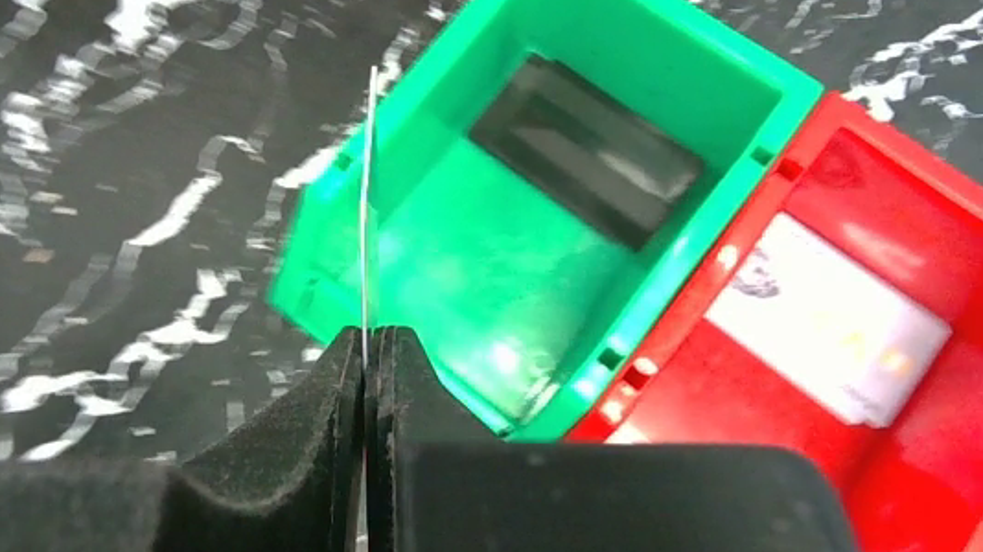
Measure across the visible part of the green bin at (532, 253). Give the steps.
True size: about 11.8 cm
Edges: (407, 72), (686, 278)
Apparent size = sqrt((686 - 407)^2 + (278 - 72)^2) = 347 px
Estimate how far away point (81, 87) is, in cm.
35.3
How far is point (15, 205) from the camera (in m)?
0.342
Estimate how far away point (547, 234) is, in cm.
32.0
